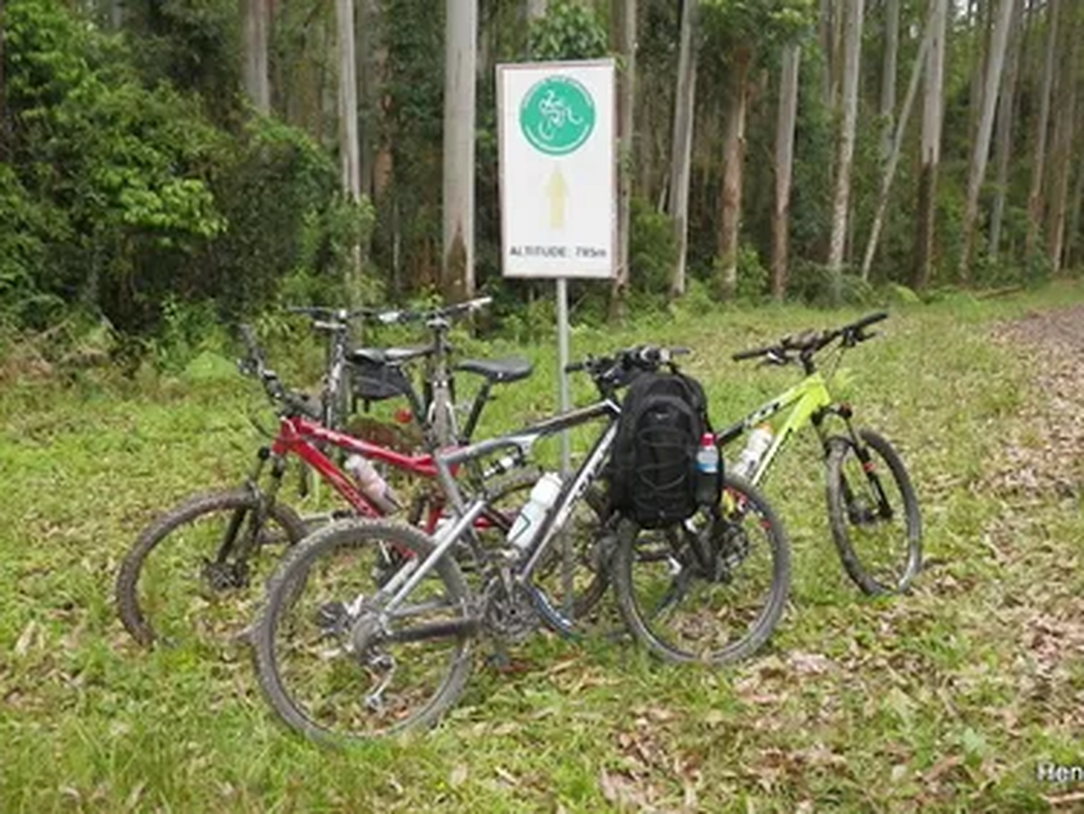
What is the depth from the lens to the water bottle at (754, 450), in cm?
479.7
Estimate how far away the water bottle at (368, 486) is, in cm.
443.0
